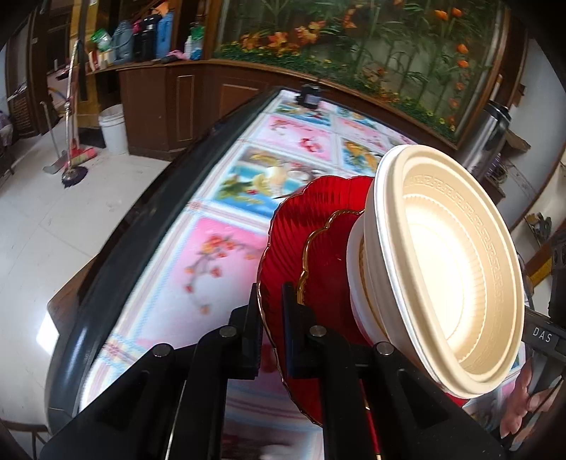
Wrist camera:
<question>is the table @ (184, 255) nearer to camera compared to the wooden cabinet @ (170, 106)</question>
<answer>yes</answer>
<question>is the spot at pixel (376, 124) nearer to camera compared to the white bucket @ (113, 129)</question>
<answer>yes</answer>
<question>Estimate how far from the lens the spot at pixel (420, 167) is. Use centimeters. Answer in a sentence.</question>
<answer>Along the camera's viewing axis, the spot at pixel (420, 167) is 11.3 cm out.</answer>
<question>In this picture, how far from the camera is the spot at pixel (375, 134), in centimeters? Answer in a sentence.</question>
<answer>Along the camera's viewing axis, the spot at pixel (375, 134) is 47.2 cm out.</answer>
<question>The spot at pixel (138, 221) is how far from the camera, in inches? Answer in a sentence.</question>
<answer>The estimated depth of the spot at pixel (138, 221) from the camera is 6.8 in.</answer>
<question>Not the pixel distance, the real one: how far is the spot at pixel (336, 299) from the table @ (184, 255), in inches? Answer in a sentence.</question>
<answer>The Euclidean distance from the spot at pixel (336, 299) to the table @ (184, 255) measures 4.7 in.</answer>
